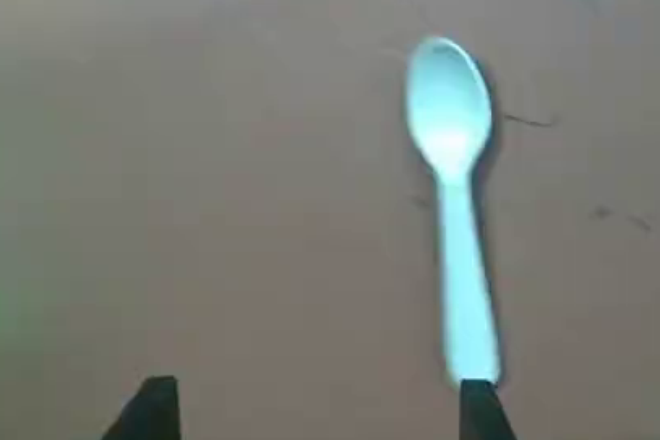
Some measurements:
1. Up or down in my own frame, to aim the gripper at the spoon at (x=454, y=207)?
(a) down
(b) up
b
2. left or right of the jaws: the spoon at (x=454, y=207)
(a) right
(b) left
a
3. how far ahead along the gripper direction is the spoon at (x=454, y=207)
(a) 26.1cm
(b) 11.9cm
b
